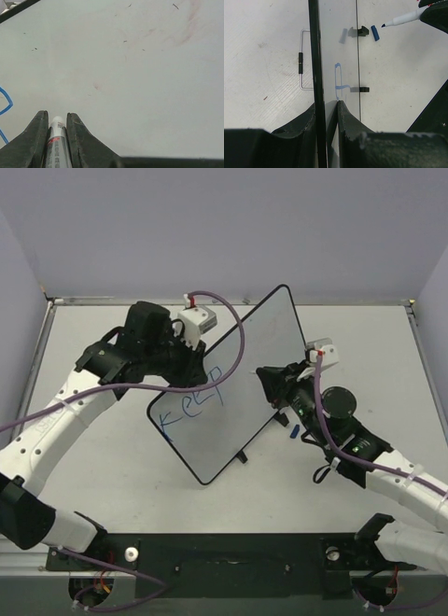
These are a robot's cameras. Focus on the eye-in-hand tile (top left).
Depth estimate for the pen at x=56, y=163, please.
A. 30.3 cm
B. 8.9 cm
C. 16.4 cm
B. 8.9 cm
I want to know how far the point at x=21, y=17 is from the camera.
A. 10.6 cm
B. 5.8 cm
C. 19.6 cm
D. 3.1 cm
C. 19.6 cm
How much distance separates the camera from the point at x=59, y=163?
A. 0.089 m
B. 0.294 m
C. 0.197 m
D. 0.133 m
A. 0.089 m
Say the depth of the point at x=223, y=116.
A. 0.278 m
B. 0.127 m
A. 0.278 m
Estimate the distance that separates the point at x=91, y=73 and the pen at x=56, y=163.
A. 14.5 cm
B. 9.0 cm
A. 14.5 cm
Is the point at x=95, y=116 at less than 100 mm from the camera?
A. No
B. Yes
A. No
